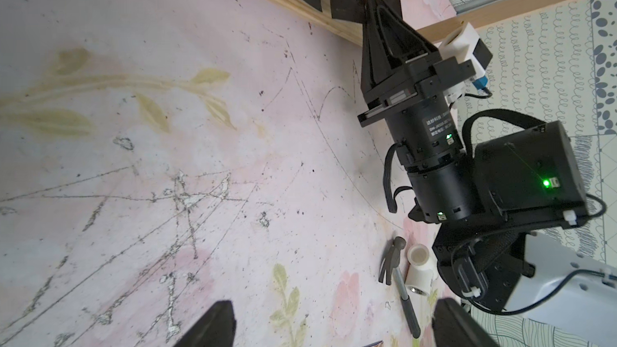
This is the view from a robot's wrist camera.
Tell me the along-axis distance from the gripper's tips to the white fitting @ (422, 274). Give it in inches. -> 9.1
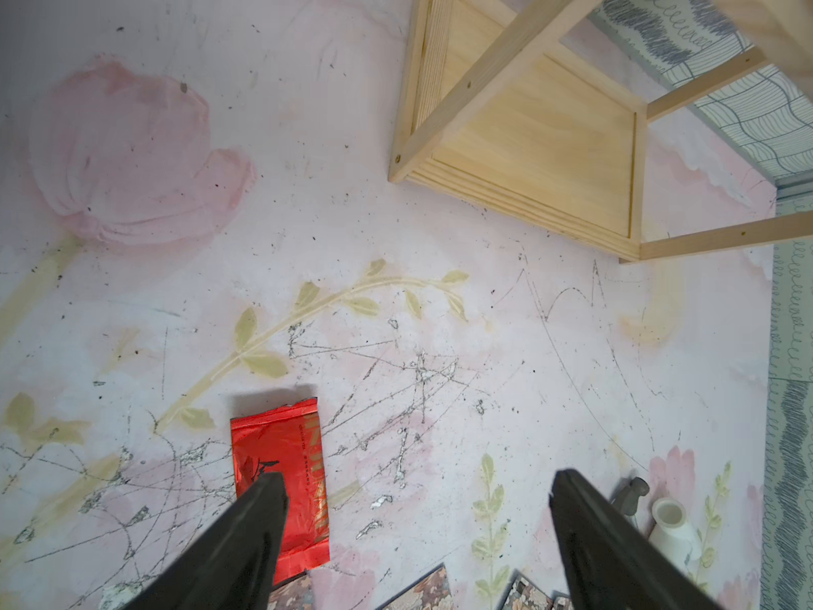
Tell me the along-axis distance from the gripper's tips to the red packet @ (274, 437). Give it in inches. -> 3.9
